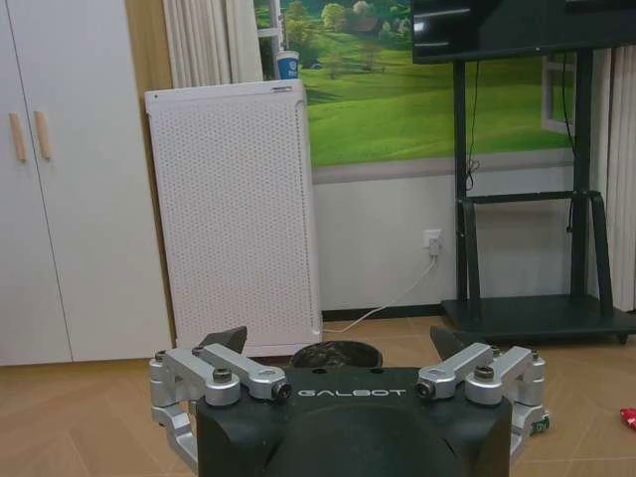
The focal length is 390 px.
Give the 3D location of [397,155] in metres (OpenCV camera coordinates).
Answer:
(0.370, -0.411, 1.826)

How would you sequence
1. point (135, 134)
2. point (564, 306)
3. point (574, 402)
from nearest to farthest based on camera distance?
point (574, 402) < point (135, 134) < point (564, 306)

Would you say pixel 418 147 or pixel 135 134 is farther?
pixel 418 147

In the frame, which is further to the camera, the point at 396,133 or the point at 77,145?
the point at 396,133

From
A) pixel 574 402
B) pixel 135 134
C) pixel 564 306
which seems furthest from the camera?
pixel 564 306

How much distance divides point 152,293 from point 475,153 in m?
1.519

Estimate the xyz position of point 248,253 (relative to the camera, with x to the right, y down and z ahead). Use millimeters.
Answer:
(-254, 38, 1428)

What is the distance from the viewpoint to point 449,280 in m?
1.919

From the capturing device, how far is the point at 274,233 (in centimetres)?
141.2

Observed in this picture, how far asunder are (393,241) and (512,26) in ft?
3.280

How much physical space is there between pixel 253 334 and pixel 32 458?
722 mm

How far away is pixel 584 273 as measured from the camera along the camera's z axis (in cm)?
173.9

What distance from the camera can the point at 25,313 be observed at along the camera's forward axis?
147.7 centimetres

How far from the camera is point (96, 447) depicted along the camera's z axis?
110.3 cm

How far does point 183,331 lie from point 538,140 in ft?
5.755

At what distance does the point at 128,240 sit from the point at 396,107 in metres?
1.267

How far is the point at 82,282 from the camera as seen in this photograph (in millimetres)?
1453

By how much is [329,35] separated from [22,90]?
1215 mm

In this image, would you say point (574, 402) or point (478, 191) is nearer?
point (574, 402)

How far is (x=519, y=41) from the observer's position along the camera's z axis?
1.501 meters

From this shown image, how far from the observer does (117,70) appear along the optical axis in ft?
4.348

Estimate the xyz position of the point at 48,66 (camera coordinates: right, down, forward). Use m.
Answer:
(-0.922, -0.606, 1.326)

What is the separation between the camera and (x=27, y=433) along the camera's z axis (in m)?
1.194
